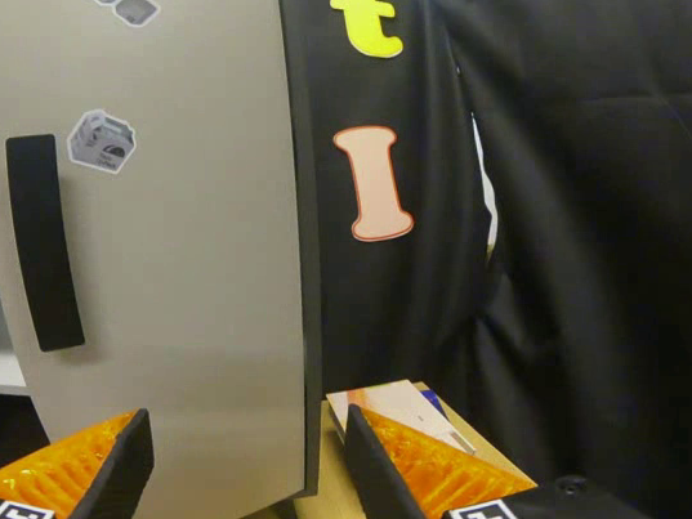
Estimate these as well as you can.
> Estimate the distance between the camera and the spot at (320, 4).
Around 93.1 cm.
> the depth at the spot at (281, 258)?
I'd estimate 35.7 cm.
> What's the camera depth reading for the spot at (379, 66)?
About 101.8 cm.
> How far does the spot at (258, 201) lie from the point of view of this shot?
The depth is 33.3 cm.
> At what distance from the camera does the spot at (258, 99) appear?
The spot at (258, 99) sits about 31.2 cm away.
> am i right that the spot at (409, 253) is further from camera than the spot at (90, 115)
Yes
> What's the distance between the spot at (90, 115) and the spot at (258, 201)?
Close to 15.9 cm.
